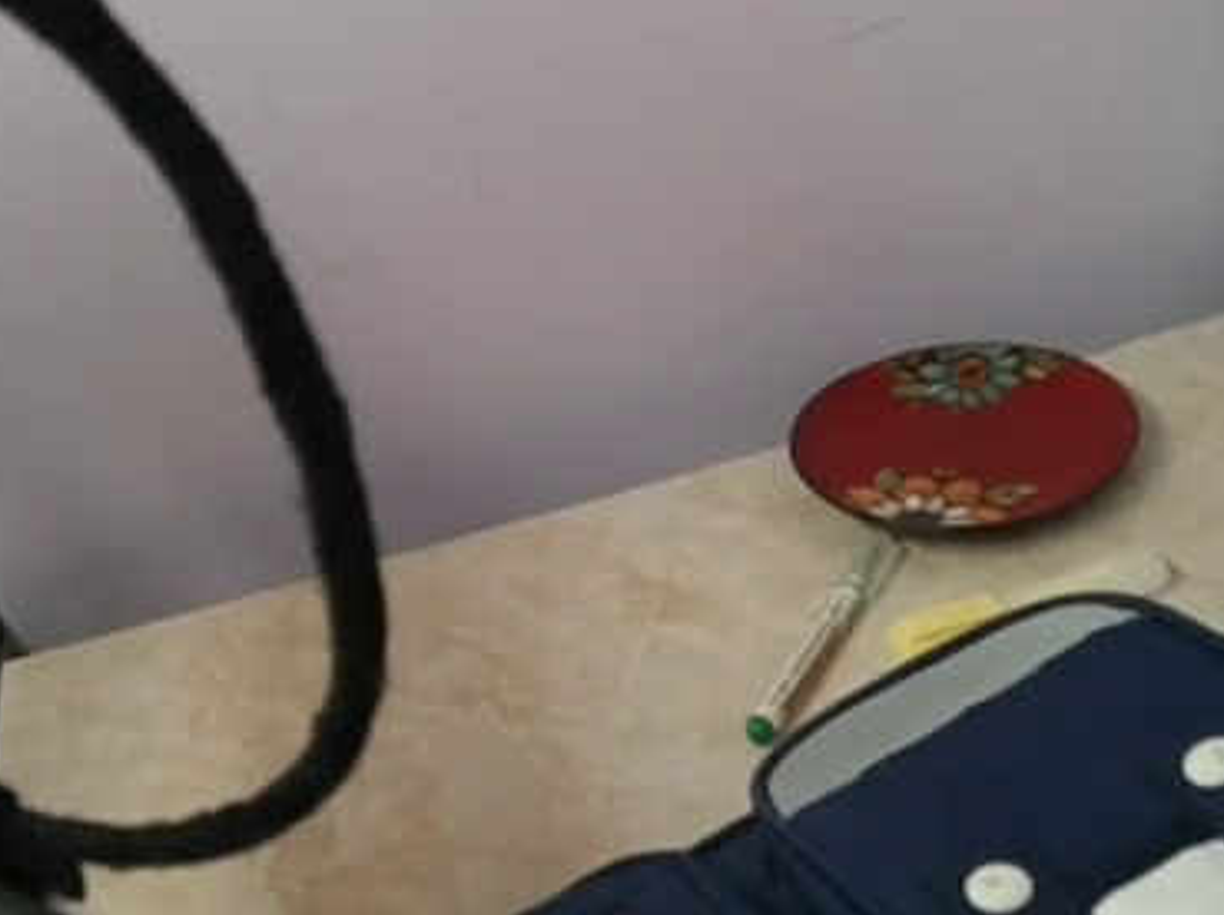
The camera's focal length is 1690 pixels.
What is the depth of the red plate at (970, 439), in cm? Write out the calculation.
Actual size ≈ 15.8 cm
Edges: (790, 452), (1137, 425)
Apparent size = √((1137 − 790)² + (452 − 425)²) = 348 px
Depth = focal length × actual size ÷ apparent size = 1690 × 15.8 ÷ 348 = 76.7 cm
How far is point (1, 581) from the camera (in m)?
0.83
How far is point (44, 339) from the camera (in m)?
0.78
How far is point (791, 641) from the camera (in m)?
0.68
